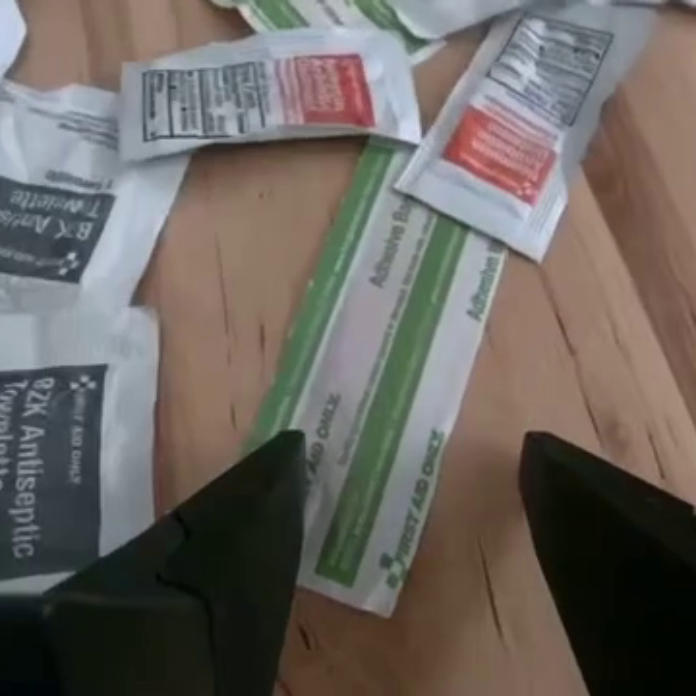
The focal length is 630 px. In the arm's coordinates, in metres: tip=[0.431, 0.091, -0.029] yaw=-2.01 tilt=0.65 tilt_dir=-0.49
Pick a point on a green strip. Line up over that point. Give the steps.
Green strip: pixel (345, 544)
Where the gripper would land: (418, 454)
Gap right in the image ≈ -0.013 m
Gap up in the image ≈ -0.016 m
Image right, in the arm's axes = (cos(yaw), sin(yaw)) = (cos(-2.01), sin(-2.01)) = (-0.425, -0.905)
Image up, in the arm's axes = (-sin(yaw), cos(yaw)) = (0.905, -0.425)
Move = gap right × image right + gap up × image up = -0.013 × (-0.425, -0.905) + (-0.016) × (0.905, -0.425) = (-0.009, 0.019) m
Target = tip + move = (0.431, 0.091) + (-0.009, 0.019) = (0.422, 0.110) m
Length of the move = √((-0.009)² + 0.019²) = 0.021 m
Lined up to begin with (within 0.02 m)? 0.021 ≥ 0.02, so no
